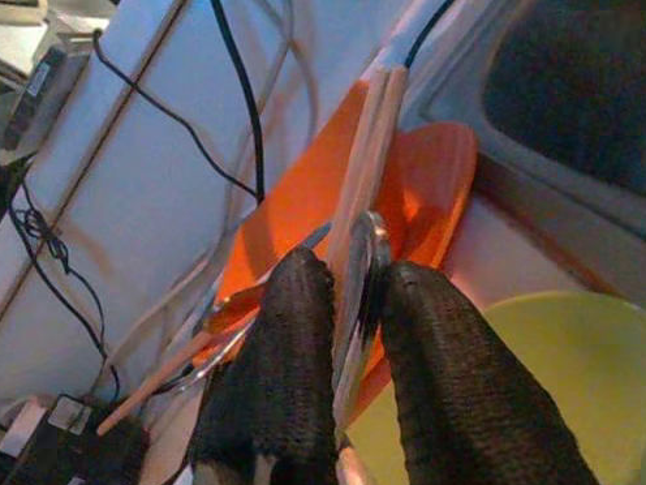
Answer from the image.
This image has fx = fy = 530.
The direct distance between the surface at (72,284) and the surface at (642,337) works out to 51 centimetres.
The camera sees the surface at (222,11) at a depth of 37 centimetres.
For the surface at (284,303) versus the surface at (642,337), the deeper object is the surface at (642,337).
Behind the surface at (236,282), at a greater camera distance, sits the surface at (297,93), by 9 centimetres.
